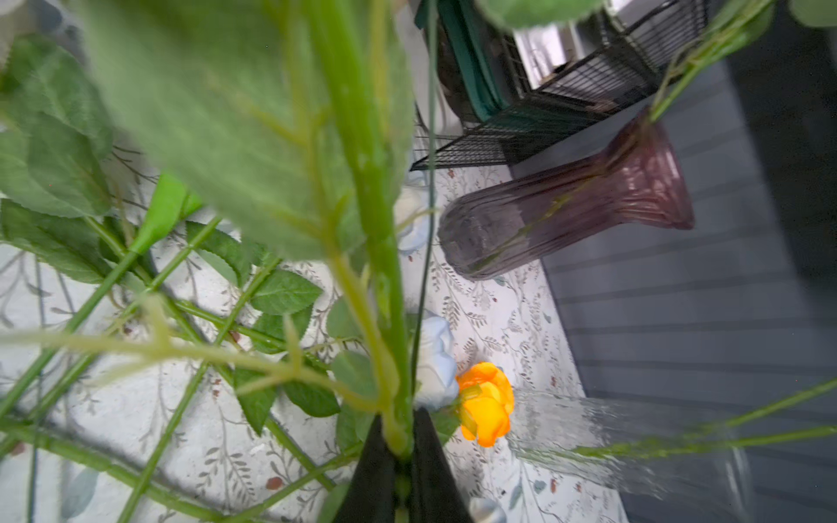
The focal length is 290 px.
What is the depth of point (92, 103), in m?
0.152
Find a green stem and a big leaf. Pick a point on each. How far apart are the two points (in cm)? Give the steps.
Green stem: pixel (341, 460), depth ≈ 21.5 cm
Big leaf: pixel (286, 293), depth ≈ 21.5 cm
Difference in the image plane ≈ 12.2 cm
Depth difference = 21.5 - 21.5 = 0.0 cm
Straight-line distance = √(difference in the image plane² + depth difference²) = √(12.2² + 0.0²) = 12.2 cm
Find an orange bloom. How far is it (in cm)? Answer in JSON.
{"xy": [486, 402], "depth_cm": 26.9}
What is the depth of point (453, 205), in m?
0.365
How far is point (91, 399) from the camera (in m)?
0.158
